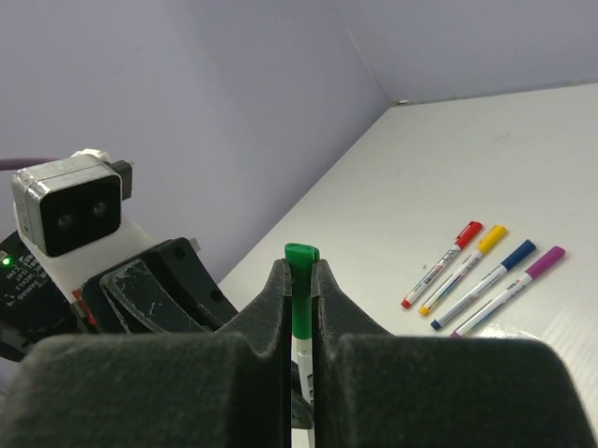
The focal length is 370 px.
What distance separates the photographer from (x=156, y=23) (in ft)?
2.236

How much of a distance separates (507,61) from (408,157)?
0.225 metres

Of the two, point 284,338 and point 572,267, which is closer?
point 284,338

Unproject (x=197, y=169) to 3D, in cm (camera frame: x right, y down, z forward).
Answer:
(-21.0, -11.4, 77.0)

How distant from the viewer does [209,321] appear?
198 millimetres

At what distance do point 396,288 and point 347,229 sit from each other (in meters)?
0.190

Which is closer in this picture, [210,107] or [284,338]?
[284,338]

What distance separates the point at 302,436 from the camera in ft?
1.321

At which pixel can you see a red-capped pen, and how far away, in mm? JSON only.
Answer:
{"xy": [440, 267], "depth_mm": 441}

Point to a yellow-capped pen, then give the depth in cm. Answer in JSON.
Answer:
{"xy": [462, 271], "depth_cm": 41.7}

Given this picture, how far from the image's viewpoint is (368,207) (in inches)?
25.57

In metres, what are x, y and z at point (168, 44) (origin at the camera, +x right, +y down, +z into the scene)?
(-0.246, -0.339, 0.697)

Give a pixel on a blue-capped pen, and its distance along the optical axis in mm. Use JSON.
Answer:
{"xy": [483, 286], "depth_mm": 385}

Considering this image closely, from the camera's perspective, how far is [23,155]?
0.633 meters

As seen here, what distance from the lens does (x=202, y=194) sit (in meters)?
0.785

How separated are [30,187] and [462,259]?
422 millimetres

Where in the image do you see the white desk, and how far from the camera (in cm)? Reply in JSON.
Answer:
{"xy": [525, 158], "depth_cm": 49.0}

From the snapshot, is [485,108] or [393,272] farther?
[485,108]

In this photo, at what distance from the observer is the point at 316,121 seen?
0.866 m

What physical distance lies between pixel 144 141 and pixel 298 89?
349mm

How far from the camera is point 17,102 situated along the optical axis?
0.616 meters

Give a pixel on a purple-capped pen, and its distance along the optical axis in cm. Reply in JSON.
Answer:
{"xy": [509, 291], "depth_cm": 36.1}
